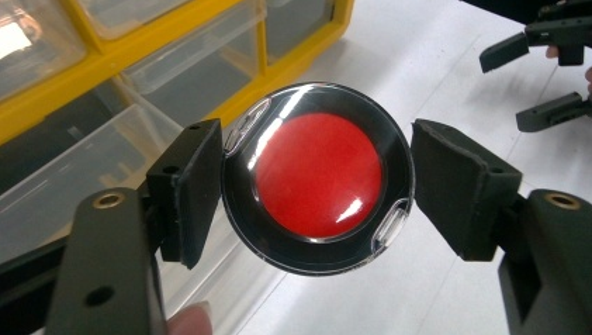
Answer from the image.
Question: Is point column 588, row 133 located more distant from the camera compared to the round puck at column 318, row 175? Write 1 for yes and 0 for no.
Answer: 1

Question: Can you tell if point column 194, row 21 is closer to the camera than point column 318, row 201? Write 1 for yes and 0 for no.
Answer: 0

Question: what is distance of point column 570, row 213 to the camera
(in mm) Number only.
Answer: 65

